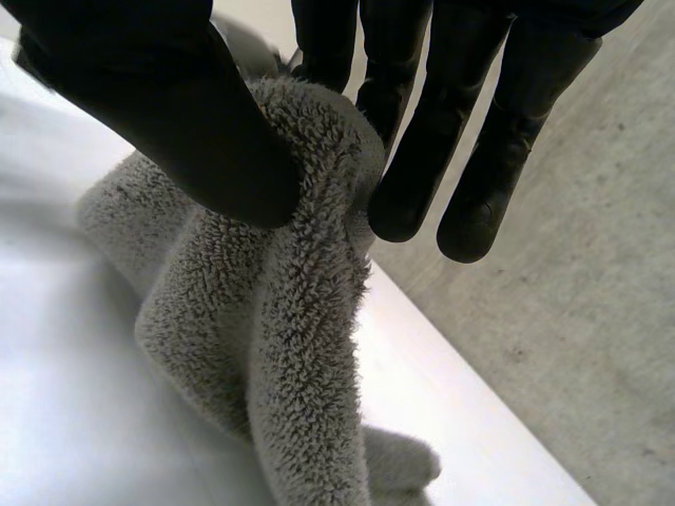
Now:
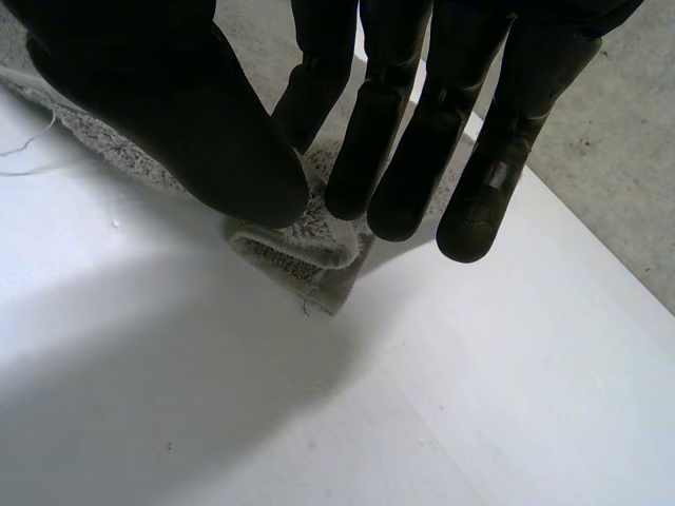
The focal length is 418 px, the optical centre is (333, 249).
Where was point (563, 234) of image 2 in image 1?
[502, 447]
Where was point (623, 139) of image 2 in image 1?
[549, 352]
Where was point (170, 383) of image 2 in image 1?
out of view
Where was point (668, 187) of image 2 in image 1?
[592, 398]
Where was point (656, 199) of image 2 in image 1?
[584, 409]
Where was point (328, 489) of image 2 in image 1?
out of view
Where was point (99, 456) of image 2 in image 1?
out of view
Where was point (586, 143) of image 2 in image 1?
[519, 352]
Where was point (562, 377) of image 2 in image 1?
out of view
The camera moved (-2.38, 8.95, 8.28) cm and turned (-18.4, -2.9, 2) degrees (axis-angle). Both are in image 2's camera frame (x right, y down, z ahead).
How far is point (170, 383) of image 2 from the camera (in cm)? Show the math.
Match in image 1: out of view, so can't triangulate
Depth by eye ~ 14.2 cm
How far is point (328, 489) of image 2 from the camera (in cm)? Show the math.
Match in image 1: out of view, so can't triangulate
Depth by eye ~ 14.9 cm
